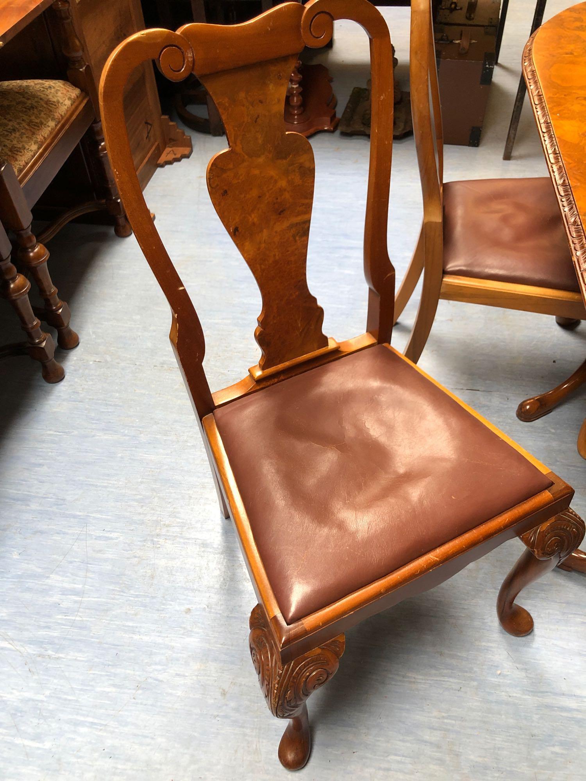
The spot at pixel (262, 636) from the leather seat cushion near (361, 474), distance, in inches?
11.0
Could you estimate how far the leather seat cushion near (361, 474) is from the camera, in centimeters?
129.1
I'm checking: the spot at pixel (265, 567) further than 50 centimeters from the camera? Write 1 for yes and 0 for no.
1
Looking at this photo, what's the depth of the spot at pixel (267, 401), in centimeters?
140.4
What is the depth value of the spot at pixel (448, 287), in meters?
1.672
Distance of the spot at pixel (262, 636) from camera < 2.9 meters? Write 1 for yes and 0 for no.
1
